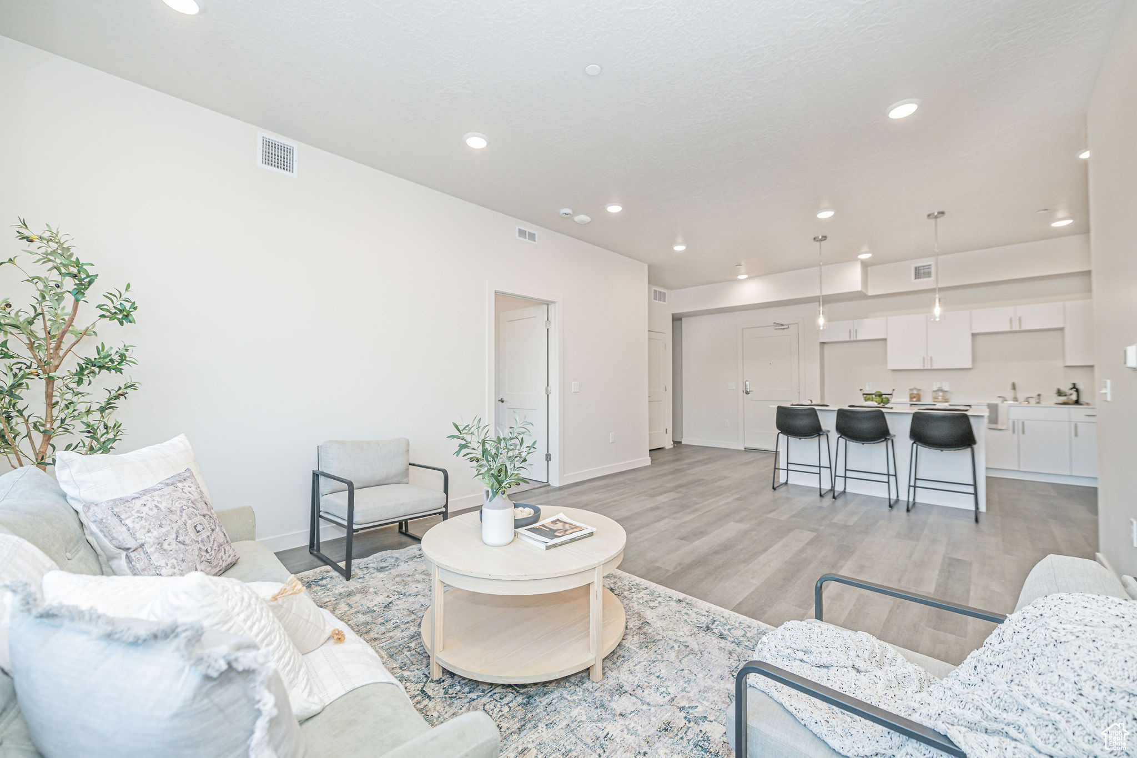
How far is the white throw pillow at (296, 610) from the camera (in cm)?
129.5
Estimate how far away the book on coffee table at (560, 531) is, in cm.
208.2
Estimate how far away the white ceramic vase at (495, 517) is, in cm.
201.4
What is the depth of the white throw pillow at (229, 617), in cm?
93.6
